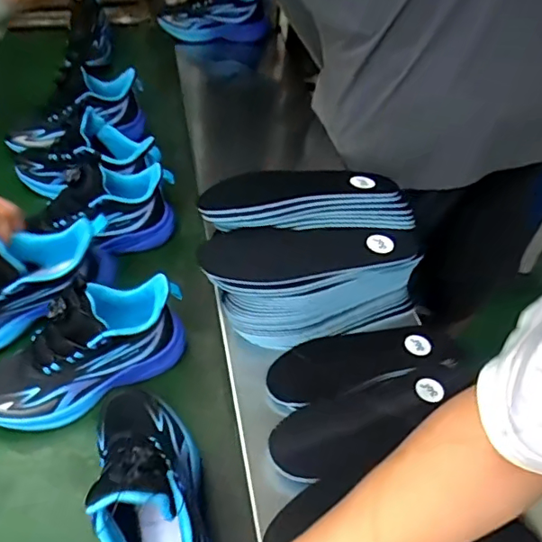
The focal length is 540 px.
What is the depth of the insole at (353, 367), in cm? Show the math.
Opposite edges: (268, 394), (456, 341)
Real size ≈ 21.5 cm
Size in the image = √((456 - 268)² + (394 - 341)²) = 195 px
Distance from the camera = focal length × real size / size in the image = 540 × 21.5 / 195 = 59.5 cm
